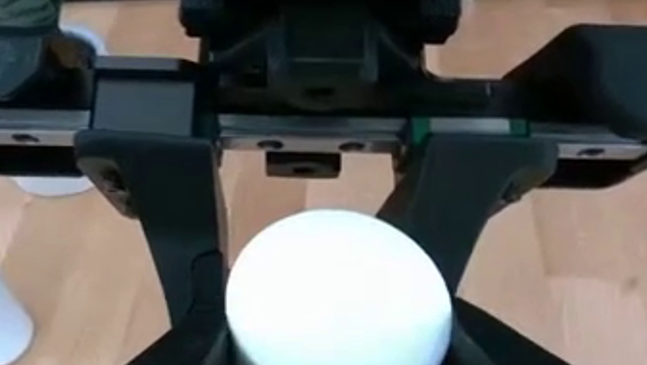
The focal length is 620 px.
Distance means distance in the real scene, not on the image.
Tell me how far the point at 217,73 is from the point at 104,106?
0.03 meters

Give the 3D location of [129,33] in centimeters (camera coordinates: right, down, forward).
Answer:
(-16.7, -12.7, 53.0)

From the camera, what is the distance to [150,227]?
135 millimetres

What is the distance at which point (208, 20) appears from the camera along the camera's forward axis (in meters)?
0.14

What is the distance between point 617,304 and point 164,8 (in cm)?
42.9

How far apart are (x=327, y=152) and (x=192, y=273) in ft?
0.19

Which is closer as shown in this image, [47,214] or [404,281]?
[404,281]

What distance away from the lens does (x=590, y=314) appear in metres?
0.33

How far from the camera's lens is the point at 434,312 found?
0.10 m

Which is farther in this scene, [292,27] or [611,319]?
[611,319]

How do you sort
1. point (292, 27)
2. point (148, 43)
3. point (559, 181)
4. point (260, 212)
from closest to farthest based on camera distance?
point (292, 27) < point (559, 181) < point (260, 212) < point (148, 43)

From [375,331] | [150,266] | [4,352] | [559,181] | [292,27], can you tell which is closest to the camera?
[375,331]

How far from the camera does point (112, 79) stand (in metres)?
0.13

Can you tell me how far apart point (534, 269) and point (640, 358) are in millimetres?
68

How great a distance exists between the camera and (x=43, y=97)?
0.13 metres

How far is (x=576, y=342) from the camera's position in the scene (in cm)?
32.3

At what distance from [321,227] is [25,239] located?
1.099 ft

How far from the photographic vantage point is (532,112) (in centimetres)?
15.5

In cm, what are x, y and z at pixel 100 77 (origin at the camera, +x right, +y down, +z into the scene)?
(-4.8, -2.3, 13.3)

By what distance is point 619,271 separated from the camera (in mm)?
352

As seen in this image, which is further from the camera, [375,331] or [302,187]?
[302,187]

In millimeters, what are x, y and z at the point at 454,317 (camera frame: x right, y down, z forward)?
(20, 21, 95)

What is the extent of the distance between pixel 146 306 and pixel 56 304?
54 mm
